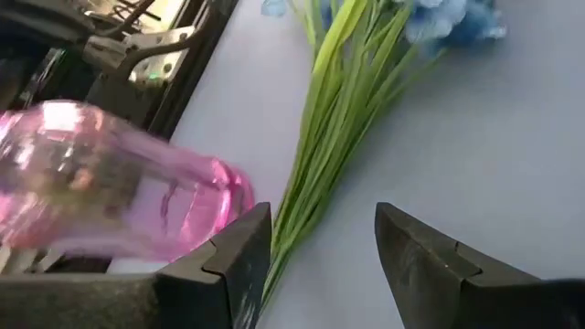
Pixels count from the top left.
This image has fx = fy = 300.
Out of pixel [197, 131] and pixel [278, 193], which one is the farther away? pixel [197, 131]
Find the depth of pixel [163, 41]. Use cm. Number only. 24.5
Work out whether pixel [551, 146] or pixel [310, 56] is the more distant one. pixel [310, 56]
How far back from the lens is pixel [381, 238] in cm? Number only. 9.5
